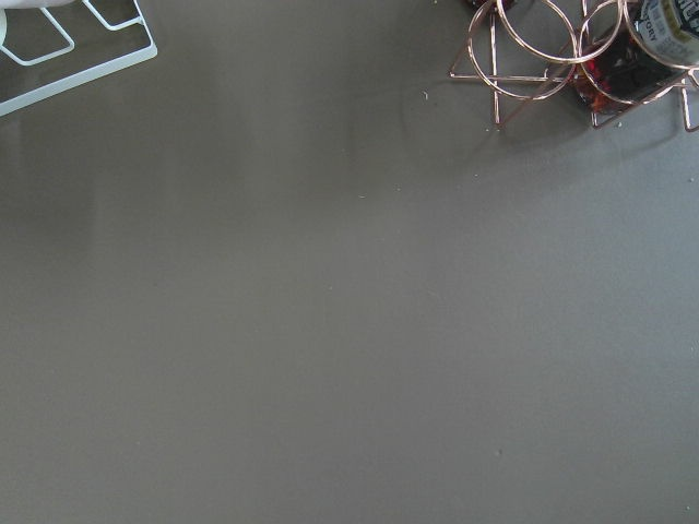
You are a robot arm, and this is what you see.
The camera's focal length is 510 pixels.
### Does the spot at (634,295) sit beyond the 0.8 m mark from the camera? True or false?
False

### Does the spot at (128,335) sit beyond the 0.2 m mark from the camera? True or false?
True

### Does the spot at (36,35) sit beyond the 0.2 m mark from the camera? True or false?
True

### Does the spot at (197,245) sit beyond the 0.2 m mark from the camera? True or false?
True

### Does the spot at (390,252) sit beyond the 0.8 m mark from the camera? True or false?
False

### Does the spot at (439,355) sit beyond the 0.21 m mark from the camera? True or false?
True

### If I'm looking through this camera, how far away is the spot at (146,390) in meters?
0.392 m

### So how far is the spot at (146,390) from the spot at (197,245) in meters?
0.119 m

